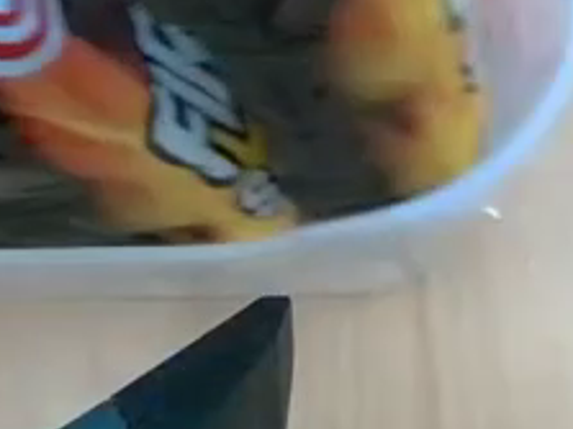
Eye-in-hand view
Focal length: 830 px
**Question:** distance from camera to pixel column 456, row 389? [cm] Roughly is fine. Answer in JSON.
**Answer:** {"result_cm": 15}

**Question:** Which sits closer to the camera, pixel column 407, row 332 or pixel column 281, row 317, in this frame? Answer in JSON.
**Answer:** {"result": "pixel column 281, row 317"}

**Question:** Estimate, in the real 3D scene, the distance from pixel column 407, row 332 to pixel column 533, row 268. [cm] Roughly is fine. Answer in JSON.
**Answer:** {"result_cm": 3}

**Question:** Estimate how far from the lens pixel column 296, row 263 is. [cm] Roughly is fine. Answer in JSON.
**Answer:** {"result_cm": 16}

**Question:** Depth estimate for pixel column 332, row 381, please. [cm] Roughly is fine. Answer in JSON.
**Answer:** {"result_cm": 16}

